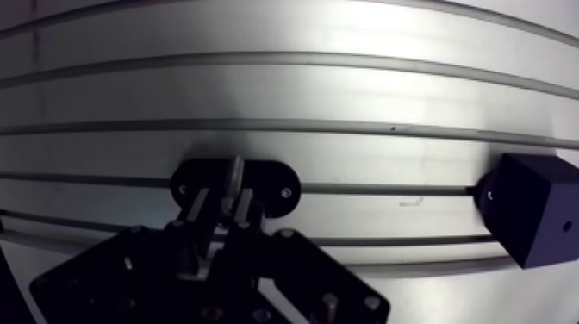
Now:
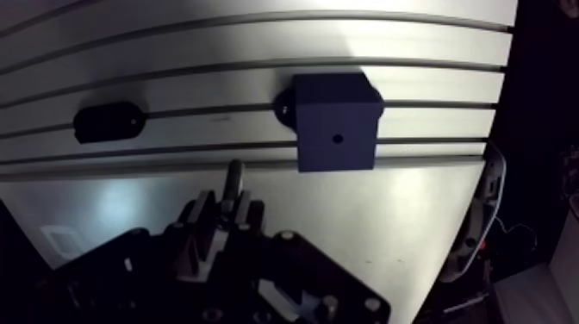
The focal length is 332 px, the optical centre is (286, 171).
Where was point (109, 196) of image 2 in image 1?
hidden
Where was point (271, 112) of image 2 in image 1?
[470, 198]
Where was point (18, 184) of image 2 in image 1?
[41, 253]
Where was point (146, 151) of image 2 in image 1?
hidden
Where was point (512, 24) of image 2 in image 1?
out of view
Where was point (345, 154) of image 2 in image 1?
[565, 244]
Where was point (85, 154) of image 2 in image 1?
hidden
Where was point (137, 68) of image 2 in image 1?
[311, 112]
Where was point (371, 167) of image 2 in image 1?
[577, 257]
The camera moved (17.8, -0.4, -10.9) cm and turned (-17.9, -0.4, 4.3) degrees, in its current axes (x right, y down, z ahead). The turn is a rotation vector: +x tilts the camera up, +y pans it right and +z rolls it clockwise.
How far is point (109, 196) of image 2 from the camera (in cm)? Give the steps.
Same point in image 1: hidden, so can't triangulate
Depth ~ 43.1 cm
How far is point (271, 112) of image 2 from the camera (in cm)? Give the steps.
Same point in image 1: (470, 198)
Lens distortion: too large to triangulate
Depth ~ 36.2 cm
